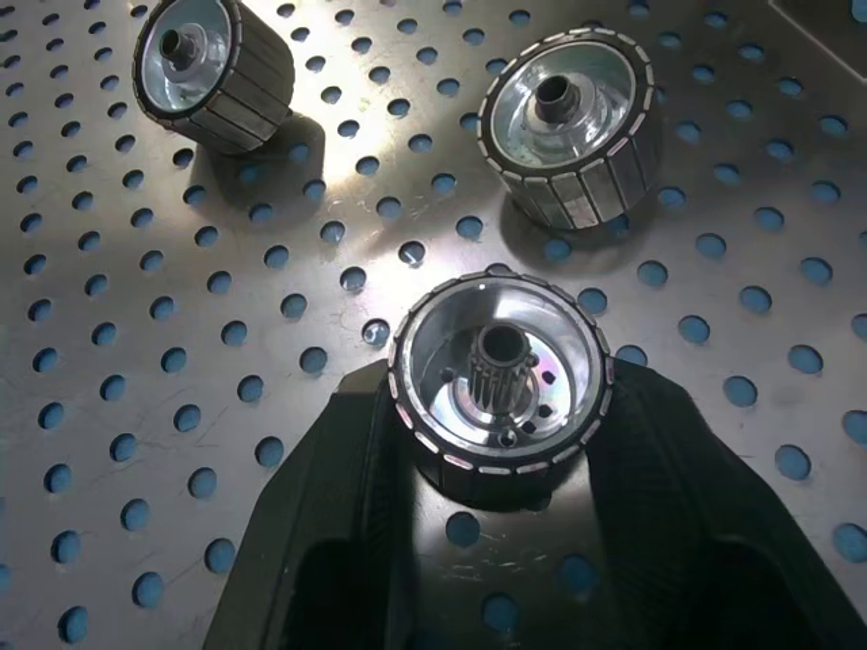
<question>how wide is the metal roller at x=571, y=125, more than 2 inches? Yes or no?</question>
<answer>no</answer>
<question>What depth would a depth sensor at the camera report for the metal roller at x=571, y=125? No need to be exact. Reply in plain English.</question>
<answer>Around 4 inches.</answer>
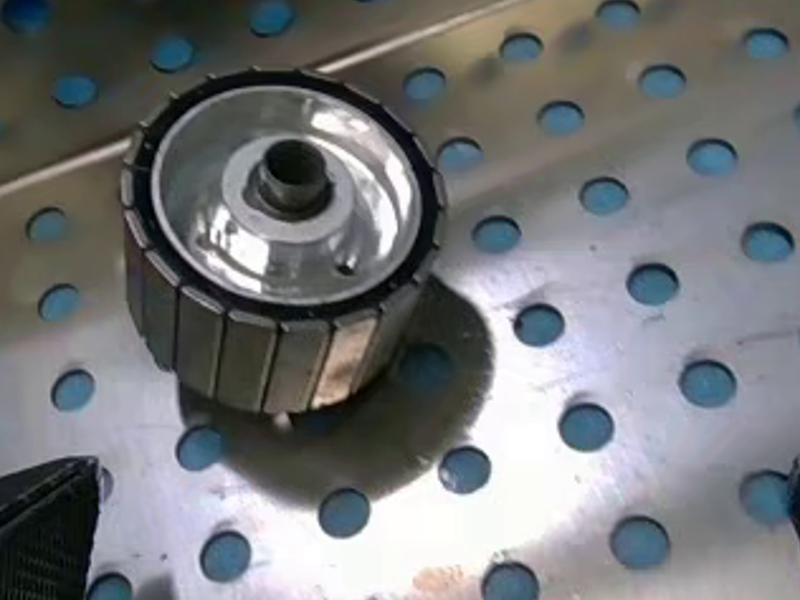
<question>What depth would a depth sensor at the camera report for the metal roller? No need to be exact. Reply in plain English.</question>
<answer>Around 4 inches.</answer>
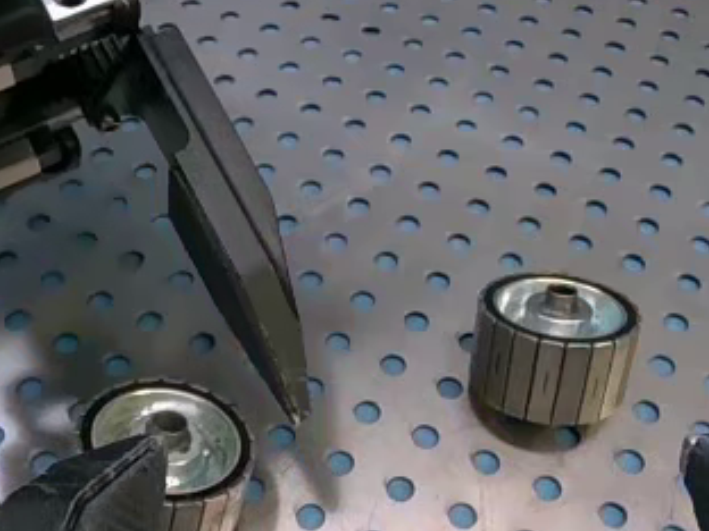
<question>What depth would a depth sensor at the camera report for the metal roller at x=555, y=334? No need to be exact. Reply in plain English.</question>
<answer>Around 8 inches.</answer>
